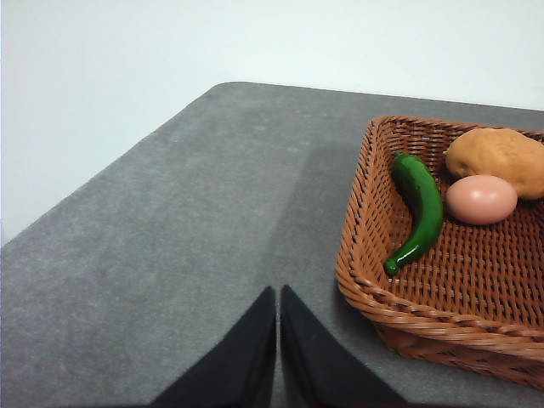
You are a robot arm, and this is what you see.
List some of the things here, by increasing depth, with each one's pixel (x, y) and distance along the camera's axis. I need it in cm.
brown wicker basket: [474, 301], 27.1 cm
pink egg: [476, 200], 32.5 cm
green cucumber: [419, 189], 34.1 cm

